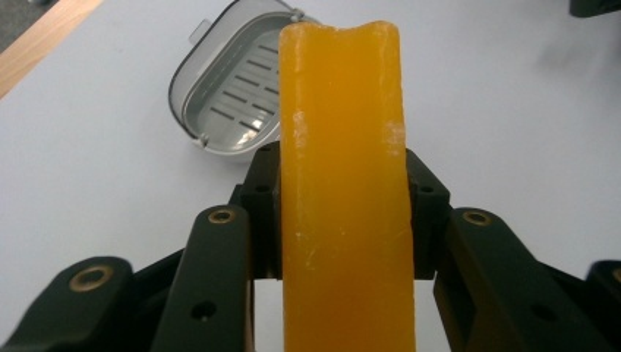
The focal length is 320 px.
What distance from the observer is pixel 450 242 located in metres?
0.07

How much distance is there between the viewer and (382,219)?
7.9cm

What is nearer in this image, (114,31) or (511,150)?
(511,150)

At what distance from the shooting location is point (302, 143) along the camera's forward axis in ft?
0.27

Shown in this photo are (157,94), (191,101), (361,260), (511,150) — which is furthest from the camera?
(157,94)

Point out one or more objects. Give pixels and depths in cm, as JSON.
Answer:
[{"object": "soap", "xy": [344, 182], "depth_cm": 8.0}, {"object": "open dish", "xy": [230, 91], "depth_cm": 24.4}]

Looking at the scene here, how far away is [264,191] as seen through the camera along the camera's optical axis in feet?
0.28

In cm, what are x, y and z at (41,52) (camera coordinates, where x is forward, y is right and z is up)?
(31.9, -27.2, 12.6)

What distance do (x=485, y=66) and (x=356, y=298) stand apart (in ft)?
0.92

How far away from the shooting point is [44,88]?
0.29 meters

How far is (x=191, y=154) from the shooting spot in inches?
10.53

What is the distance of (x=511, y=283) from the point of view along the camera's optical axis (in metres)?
0.06

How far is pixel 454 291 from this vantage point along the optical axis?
7.5cm

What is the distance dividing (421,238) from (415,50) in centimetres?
25.0

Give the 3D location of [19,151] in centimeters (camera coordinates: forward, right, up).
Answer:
(27.0, -24.9, 2.1)

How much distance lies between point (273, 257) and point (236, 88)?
189 mm

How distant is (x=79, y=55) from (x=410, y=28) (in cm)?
30.9

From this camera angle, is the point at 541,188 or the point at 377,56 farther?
the point at 541,188
